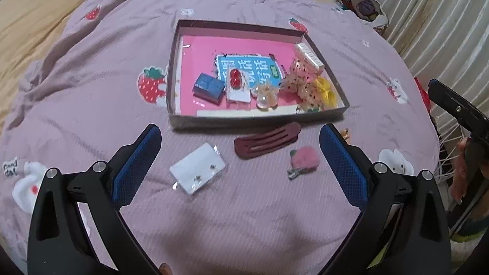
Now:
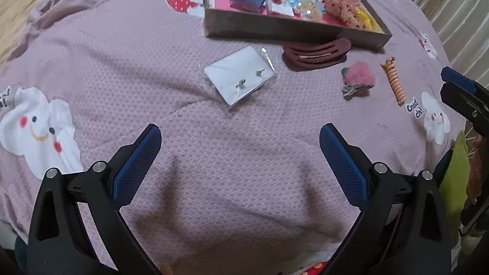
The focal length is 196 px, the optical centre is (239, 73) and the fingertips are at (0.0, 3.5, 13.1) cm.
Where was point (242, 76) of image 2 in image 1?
[199, 171]
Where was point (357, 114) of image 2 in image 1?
[301, 190]
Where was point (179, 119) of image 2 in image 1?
[154, 201]
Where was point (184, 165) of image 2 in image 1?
[161, 232]
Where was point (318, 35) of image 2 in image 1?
[270, 122]
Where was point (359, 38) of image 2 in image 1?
[313, 117]
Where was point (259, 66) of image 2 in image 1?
[213, 161]
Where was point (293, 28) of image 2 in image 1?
[245, 122]
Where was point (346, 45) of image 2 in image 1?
[296, 129]
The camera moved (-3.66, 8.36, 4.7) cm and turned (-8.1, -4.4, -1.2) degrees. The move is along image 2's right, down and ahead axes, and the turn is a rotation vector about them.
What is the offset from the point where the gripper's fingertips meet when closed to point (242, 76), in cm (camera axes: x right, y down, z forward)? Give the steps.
In image 1: (199, 171)
Lens distortion: too large to triangulate
Depth by eye ≈ 18.2 cm
Right of the camera = (x - centre x) * depth / focal length = (242 - 239) * 18.2 / 196 = 0.3 cm
Down from the camera = (y - centre y) * depth / focal length = (76 - 73) * 18.2 / 196 = 0.3 cm
From the fingertips = (right, down, depth) - fingertips = (0.3, 0.3, 18.2) - (0.0, 3.5, 13.1) = (0.3, -3.2, 5.1) cm
Is that point where the fingertips would close? no
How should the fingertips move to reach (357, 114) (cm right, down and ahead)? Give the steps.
In image 1: (301, 190)
Lens distortion: too large to triangulate
Depth by eye ≈ 19.4 cm
Right of the camera ≈ 13.8 cm
Down from the camera ≈ 4.7 cm
From the fingertips = (right, down, depth) - fingertips = (13.8, 4.7, 19.4) - (0.0, 3.5, 13.1) = (13.8, 1.2, 6.3) cm
Is that point where the fingertips would close? no
